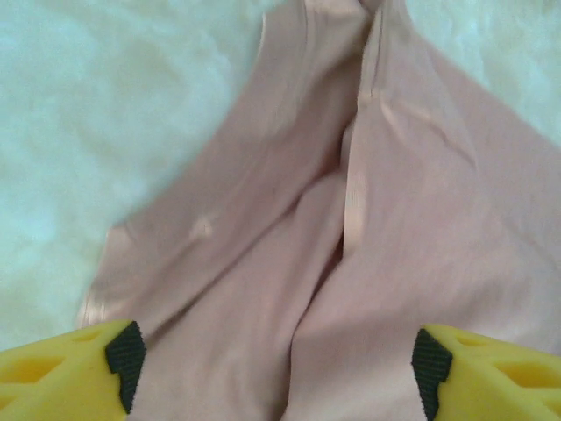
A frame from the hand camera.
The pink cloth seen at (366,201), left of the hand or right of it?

Right

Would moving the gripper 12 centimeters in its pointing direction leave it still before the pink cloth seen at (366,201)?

No

